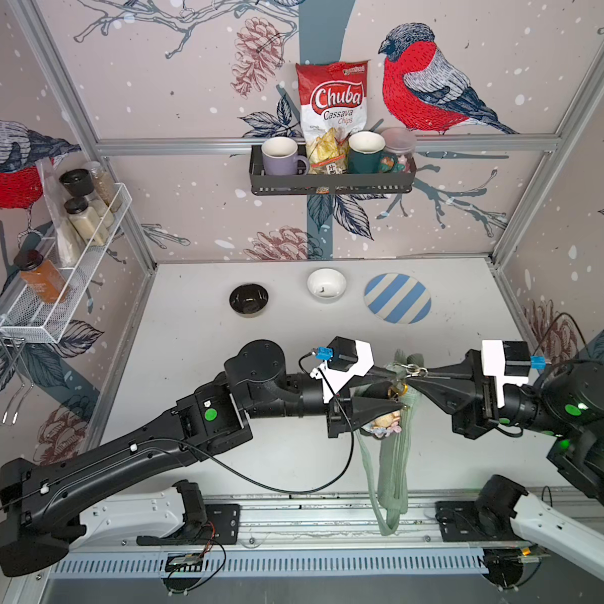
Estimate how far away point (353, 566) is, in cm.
70.6
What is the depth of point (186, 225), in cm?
117.7
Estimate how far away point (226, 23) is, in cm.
77.6
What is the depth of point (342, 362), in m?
0.413
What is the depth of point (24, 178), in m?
0.747
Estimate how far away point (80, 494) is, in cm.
40.6
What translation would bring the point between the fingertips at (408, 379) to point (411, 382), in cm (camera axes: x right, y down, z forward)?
0.3, 0.4, -0.3
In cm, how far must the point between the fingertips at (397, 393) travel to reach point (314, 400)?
12.0
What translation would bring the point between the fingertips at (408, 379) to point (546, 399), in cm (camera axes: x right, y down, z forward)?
15.2, 1.3, -4.9
